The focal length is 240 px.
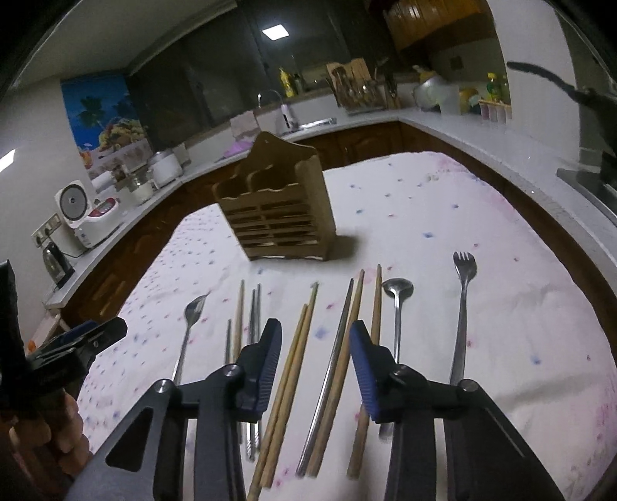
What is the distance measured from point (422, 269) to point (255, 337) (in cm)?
20.9

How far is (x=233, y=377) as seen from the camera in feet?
0.238

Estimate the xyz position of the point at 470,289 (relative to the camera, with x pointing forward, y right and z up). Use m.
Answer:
(0.215, 0.170, -0.027)

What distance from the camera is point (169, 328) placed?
30.6cm

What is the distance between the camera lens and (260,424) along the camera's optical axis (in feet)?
0.570

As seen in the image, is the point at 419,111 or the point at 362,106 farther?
the point at 362,106

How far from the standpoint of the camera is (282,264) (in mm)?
349

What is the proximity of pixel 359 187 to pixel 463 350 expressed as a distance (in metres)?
0.400

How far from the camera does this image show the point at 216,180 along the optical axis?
4.466ft

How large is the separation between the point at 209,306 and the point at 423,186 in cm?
43.6

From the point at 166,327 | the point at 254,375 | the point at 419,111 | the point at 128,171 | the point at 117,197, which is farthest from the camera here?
the point at 128,171

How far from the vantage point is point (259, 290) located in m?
0.317

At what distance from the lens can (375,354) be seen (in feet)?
0.291

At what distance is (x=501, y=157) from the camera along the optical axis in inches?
13.36

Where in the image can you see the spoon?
(397, 308)

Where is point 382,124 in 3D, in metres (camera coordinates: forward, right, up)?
(1.073, 0.370, 0.749)

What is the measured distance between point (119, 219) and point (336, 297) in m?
1.356

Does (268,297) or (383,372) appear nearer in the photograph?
(383,372)
